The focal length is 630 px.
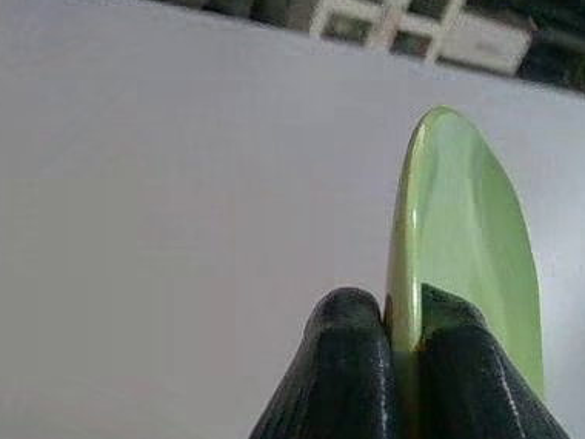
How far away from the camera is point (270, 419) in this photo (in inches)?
2.66

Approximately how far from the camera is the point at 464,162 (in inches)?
7.81

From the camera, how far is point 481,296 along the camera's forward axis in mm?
211

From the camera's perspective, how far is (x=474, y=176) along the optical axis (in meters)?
0.205

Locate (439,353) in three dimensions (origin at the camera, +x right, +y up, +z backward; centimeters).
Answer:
(1.7, -1.5, -7.0)

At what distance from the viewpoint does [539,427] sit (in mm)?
63

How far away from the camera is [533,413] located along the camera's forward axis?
2.53 inches

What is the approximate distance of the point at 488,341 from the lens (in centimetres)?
7.1

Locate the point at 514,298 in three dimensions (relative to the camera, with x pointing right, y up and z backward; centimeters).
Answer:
(8.4, -3.0, -23.1)

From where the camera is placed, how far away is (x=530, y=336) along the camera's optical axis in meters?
0.238

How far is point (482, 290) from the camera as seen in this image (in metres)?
0.213

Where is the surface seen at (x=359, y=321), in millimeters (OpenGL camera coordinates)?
(8, -13, -77)
